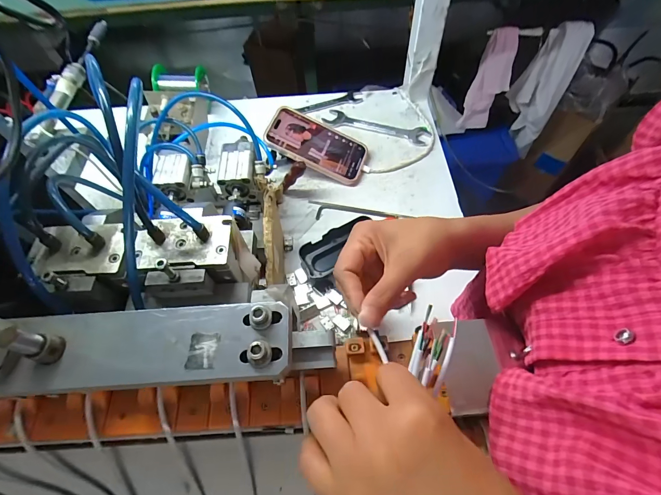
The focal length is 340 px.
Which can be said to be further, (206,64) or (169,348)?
(206,64)

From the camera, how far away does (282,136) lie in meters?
0.489

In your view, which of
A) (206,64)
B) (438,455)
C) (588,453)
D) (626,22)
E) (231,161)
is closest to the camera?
(438,455)

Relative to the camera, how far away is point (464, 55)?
1421 millimetres

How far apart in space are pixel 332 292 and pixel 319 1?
0.500 metres

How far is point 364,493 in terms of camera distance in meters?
0.143

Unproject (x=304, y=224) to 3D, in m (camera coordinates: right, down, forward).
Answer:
(-0.037, -0.033, 0.475)

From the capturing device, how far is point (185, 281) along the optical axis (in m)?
0.232

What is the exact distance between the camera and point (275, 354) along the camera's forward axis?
182 mm

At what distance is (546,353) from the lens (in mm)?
214

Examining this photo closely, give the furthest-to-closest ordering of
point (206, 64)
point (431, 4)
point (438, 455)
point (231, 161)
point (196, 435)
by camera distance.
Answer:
point (206, 64) > point (431, 4) > point (231, 161) > point (196, 435) > point (438, 455)

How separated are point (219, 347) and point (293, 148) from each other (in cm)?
36.3

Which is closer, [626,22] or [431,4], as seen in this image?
[431,4]

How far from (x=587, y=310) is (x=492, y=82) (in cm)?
80.4

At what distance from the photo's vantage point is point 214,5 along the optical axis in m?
0.547

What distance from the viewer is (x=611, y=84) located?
3.105 ft

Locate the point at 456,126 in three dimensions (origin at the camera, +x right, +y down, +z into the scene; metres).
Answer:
(0.367, -0.354, 0.969)

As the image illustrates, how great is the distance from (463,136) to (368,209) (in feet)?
2.217

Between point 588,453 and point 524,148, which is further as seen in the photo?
point 524,148

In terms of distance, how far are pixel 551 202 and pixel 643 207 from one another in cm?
7.7

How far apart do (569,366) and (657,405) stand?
0.048 metres

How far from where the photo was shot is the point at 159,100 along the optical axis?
500 mm

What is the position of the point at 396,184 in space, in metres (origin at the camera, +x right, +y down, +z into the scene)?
(0.098, -0.096, 0.502)
